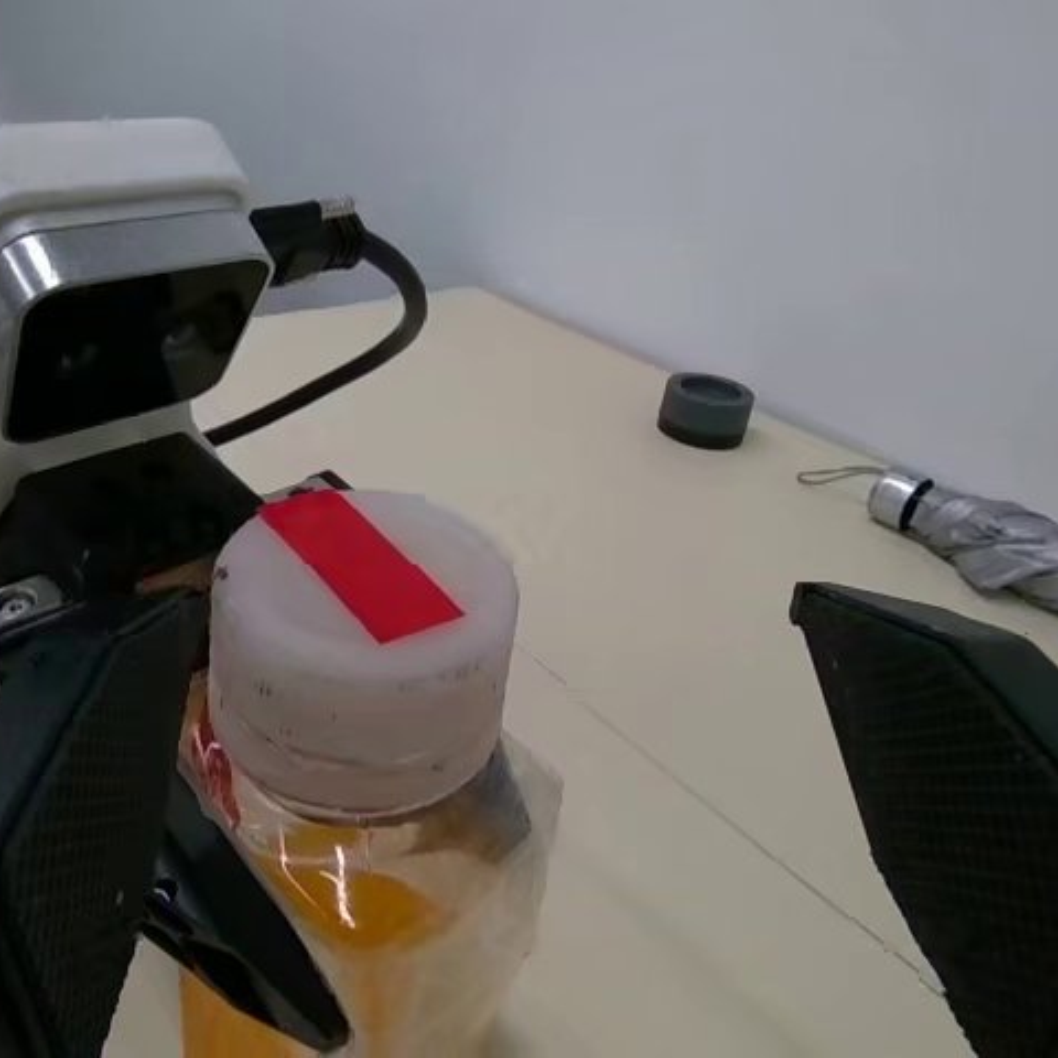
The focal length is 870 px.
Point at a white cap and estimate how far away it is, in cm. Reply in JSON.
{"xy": [344, 721], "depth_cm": 10.6}
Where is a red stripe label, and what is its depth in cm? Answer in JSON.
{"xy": [389, 594], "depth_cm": 11.6}
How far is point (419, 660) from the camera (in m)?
0.106
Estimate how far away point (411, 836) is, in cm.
11.9
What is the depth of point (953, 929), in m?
0.073
